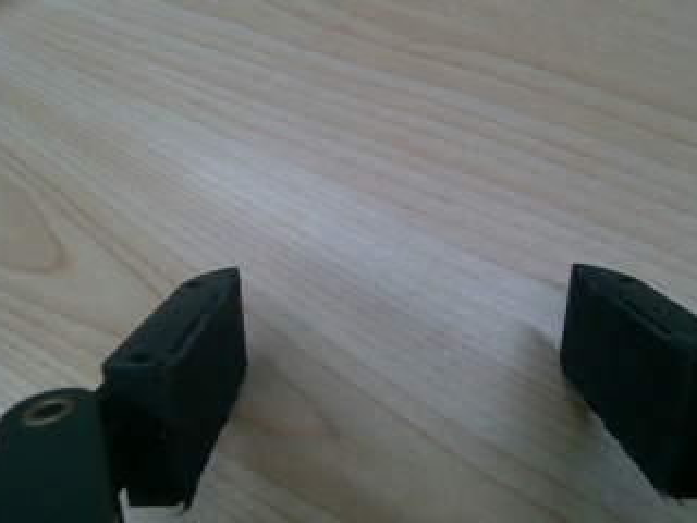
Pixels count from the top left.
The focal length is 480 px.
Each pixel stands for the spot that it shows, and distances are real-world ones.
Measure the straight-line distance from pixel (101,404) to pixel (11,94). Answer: 14 centimeters.
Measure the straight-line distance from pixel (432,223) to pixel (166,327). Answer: 8 centimeters.
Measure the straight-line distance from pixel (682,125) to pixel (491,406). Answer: 11 centimeters.
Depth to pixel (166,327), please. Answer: 7 centimeters.
